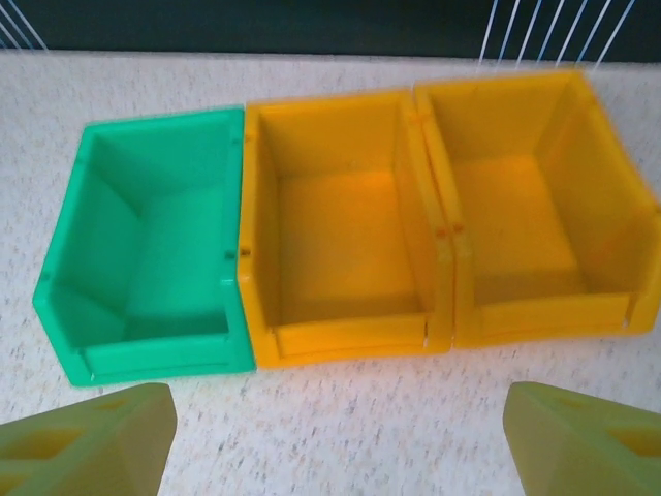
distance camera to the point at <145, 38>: 17.5 inches
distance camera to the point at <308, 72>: 16.4 inches
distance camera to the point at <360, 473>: 9.7 inches
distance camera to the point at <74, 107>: 16.6 inches
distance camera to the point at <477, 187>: 13.1 inches
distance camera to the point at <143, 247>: 13.1 inches
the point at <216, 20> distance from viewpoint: 16.3 inches
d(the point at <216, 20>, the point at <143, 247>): 9.9 inches
